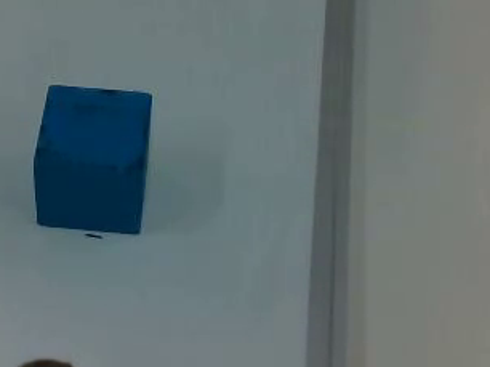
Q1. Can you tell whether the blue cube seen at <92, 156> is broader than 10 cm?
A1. no

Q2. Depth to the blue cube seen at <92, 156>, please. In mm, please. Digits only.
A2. 431

